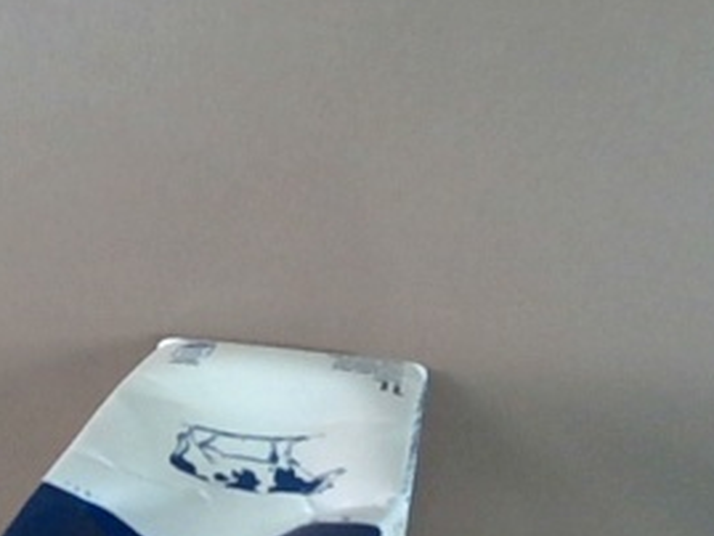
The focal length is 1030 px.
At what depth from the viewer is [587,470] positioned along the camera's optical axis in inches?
12.14

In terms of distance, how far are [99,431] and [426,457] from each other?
137 mm

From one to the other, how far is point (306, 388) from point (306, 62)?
0.101 meters

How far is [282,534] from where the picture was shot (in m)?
0.160

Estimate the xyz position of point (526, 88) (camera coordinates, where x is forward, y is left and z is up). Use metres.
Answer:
(0.296, -0.045, 0.048)

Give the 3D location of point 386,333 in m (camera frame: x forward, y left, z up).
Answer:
(0.300, -0.008, -0.019)

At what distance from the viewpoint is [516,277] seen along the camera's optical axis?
0.301 meters

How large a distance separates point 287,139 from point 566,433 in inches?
4.61

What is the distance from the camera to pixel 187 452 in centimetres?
18.7

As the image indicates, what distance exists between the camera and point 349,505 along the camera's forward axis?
0.175m

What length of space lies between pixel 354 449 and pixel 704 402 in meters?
0.146

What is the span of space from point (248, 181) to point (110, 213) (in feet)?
0.133

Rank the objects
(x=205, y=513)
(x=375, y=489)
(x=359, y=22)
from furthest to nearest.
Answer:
(x=359, y=22) → (x=375, y=489) → (x=205, y=513)

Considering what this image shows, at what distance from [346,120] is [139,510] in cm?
15.8

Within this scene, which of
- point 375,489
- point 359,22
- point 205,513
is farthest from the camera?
point 359,22

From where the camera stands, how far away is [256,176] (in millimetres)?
294

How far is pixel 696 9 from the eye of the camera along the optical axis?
0.975 ft

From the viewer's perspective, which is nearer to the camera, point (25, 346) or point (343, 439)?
point (343, 439)

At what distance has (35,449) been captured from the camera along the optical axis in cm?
29.7

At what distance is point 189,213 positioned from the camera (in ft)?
0.962

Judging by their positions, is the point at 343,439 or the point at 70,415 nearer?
the point at 343,439

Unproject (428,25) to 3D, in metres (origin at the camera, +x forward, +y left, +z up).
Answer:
(0.293, -0.018, 0.065)

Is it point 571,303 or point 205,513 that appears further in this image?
point 571,303
